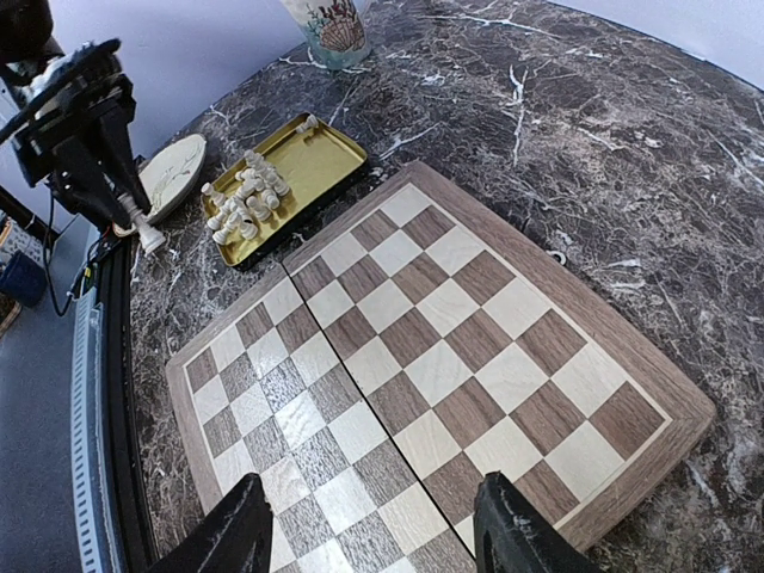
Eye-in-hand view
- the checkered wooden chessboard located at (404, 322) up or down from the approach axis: down
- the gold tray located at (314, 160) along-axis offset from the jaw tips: 38.7 cm
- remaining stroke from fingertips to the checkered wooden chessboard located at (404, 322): 15.9 cm
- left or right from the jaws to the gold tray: left
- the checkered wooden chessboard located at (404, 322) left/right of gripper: right
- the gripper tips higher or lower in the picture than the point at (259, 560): higher
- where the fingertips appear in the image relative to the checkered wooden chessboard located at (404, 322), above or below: below
